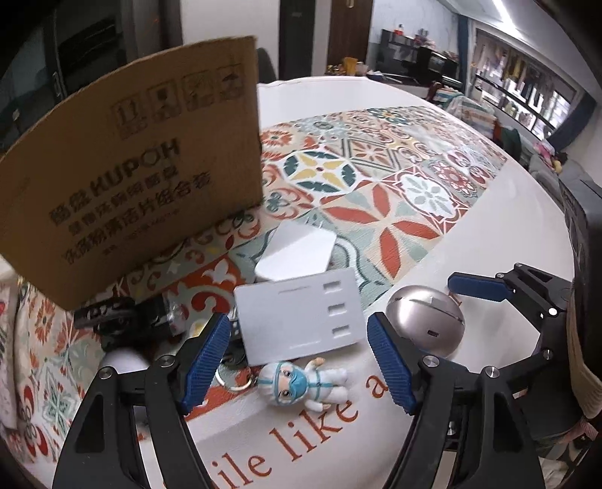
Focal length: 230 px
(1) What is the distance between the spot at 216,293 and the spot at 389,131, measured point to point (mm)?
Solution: roughly 369 mm
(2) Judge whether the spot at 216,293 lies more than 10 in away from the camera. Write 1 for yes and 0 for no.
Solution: 0
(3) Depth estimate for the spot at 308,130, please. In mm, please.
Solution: Roughly 312 mm.
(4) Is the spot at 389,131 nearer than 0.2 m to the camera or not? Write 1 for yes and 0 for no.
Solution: 0
